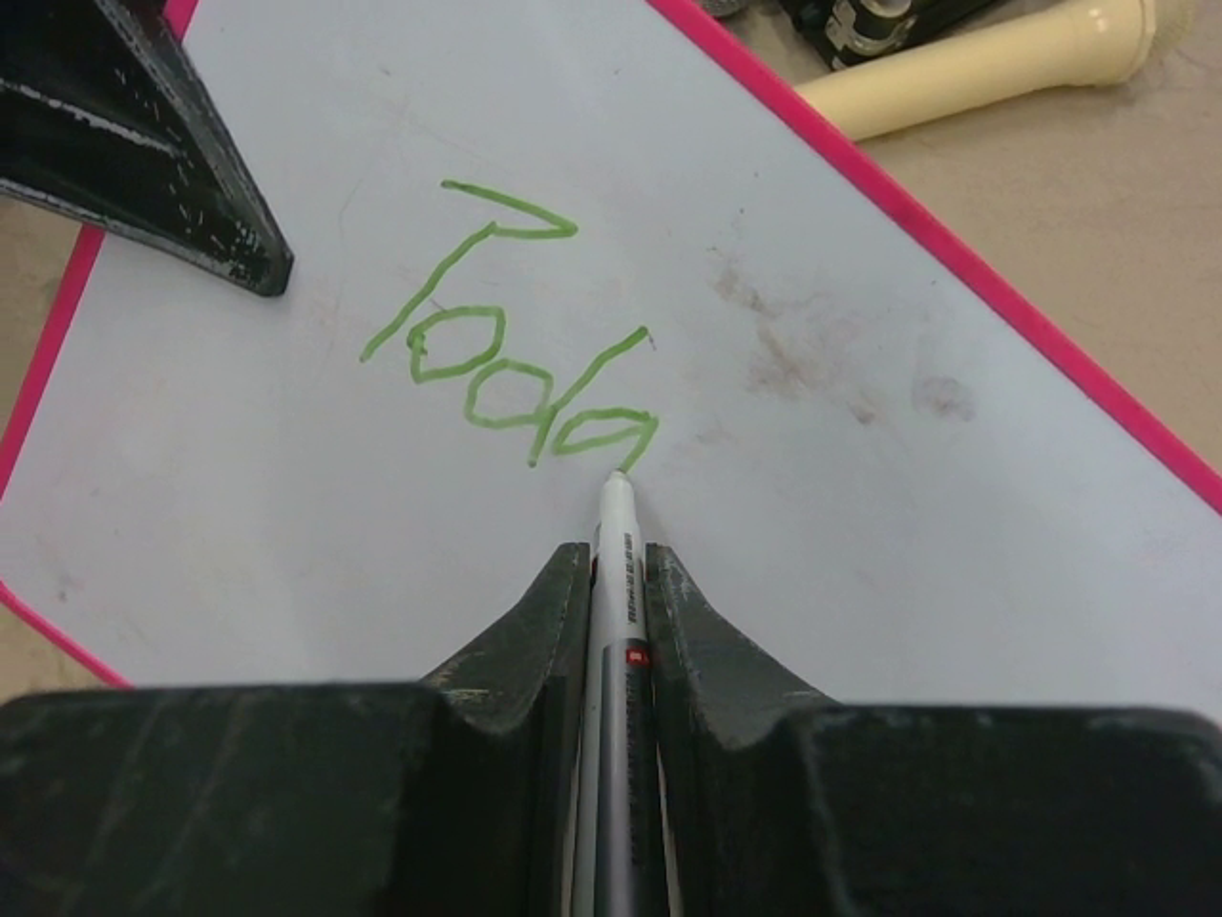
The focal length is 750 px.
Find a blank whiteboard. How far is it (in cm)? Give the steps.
Pixel: (888, 469)
Opposite edges: (49, 329), (1093, 364)
Span in pixels = sqrt((1093 - 49)^2 + (364 - 329)^2) = 1045 px
Physical span ≈ 26.7 cm
Distance from the camera = focal length * physical span / span in pixels = 750 * 26.7 / 1045 = 19.2 cm
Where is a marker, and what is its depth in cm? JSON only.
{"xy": [617, 860], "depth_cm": 8.7}
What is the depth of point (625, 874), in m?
0.09
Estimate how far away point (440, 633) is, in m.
0.22
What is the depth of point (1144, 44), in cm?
34.6
